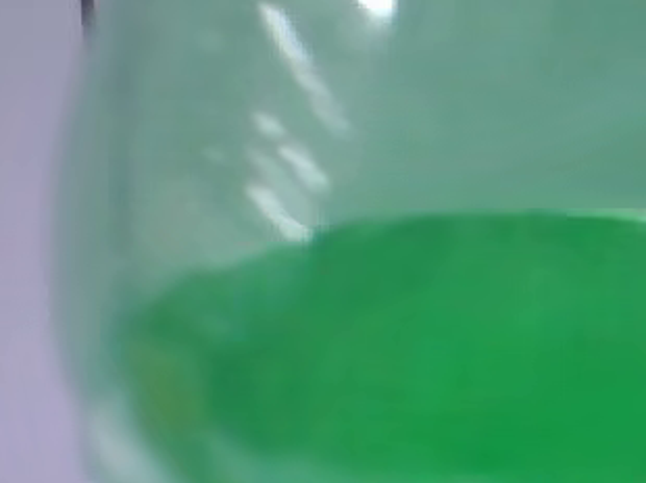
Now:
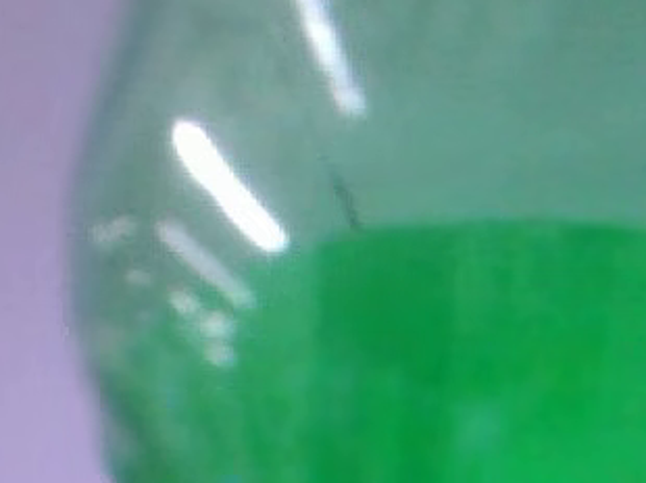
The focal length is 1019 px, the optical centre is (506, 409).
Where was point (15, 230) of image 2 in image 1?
out of view
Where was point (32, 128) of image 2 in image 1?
out of view
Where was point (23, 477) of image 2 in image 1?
out of view
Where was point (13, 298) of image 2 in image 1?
out of view
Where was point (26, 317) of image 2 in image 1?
out of view
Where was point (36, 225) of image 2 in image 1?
out of view
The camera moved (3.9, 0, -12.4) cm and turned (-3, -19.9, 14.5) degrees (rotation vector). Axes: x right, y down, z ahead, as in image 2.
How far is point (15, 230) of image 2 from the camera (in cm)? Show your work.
Same point in image 1: out of view, so can't triangulate
Estimated depth: about 38.7 cm
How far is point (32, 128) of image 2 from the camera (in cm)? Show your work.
Same point in image 1: out of view, so can't triangulate
Estimated depth: about 37.1 cm
